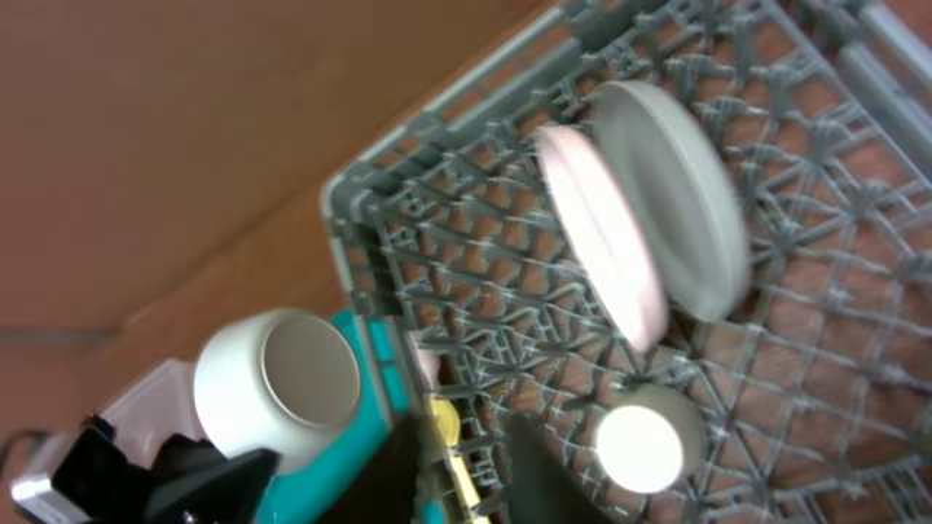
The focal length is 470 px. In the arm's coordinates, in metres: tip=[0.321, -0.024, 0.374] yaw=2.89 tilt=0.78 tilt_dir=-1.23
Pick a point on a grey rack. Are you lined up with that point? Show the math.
Grey rack: at (804, 376)
Spot straight below the gripper: (668, 371)
Gap right in the image ≈ 0.098 m
Gap up in the image ≈ -0.001 m
Image right, in the arm's axes = (cos(yaw), sin(yaw)) = (cos(2.89), sin(2.89)) = (-0.969, 0.249)
Image up, in the arm's axes = (-sin(yaw), cos(yaw)) = (-0.249, -0.969)
Move = gap right · image right + gap up · image up = 0.098 · (-0.969, 0.249) + (-0.001) · (-0.249, -0.969) = (-0.095, 0.025) m
New position = tip + move = (0.321, -0.024) + (-0.095, 0.025) = (0.226, 0.001) m
Length of the move = √((-0.095)² + 0.025²) = 0.098 m
Lined up (within 0.02 m)? 0.098 ≥ 0.02, so no
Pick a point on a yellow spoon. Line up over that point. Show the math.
Yellow spoon: at (441, 406)
Spot straight below the gripper: (668, 371)
Gap right in the image ≈ -0.211 m
Gap up in the image ≈ -0.038 m
Image right, in the arm's axes = (cos(yaw), sin(yaw)) = (cos(2.89), sin(2.89)) = (-0.969, 0.249)
Image up, in the arm's axes = (-sin(yaw), cos(yaw)) = (-0.249, -0.969)
Move = gap right · image right + gap up · image up = -0.211 · (-0.969, 0.249) + (-0.038) · (-0.249, -0.969) = (0.214, -0.016) m
New position = tip + move = (0.321, -0.024) + (0.214, -0.016) = (0.535, -0.040) m
Length of the move = √(0.214² + (-0.016)²) = 0.215 m
Lined up before the move (within 0.02 m)? 0.215 ≥ 0.02, so no
